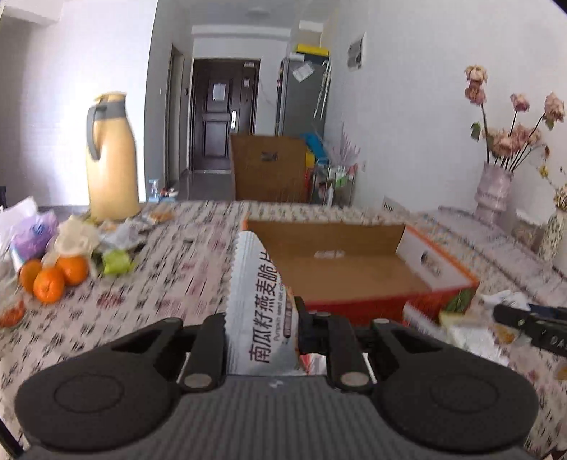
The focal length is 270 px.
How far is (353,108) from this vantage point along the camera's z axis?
2.193 meters

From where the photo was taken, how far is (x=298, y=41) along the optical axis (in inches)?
123.26

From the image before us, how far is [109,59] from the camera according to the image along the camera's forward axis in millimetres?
1894

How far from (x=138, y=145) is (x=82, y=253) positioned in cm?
248.6

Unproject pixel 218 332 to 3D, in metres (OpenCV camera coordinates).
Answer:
(-0.021, 0.034, 0.082)

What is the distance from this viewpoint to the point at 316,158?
2.703 meters

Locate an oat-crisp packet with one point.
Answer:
[259, 301]

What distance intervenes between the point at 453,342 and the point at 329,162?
259.6cm

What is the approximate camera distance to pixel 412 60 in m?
1.248

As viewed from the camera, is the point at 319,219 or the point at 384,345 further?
the point at 319,219

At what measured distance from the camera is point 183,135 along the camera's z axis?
4.006 m

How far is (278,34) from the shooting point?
3.576m

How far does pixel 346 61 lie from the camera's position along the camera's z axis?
2.249 metres

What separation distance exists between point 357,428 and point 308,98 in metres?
3.238

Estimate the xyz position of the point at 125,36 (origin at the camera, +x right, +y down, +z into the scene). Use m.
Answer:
(-1.585, -1.993, 1.832)

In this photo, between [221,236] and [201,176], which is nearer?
[221,236]

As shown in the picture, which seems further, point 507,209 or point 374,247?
point 507,209

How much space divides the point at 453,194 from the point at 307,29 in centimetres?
331.7
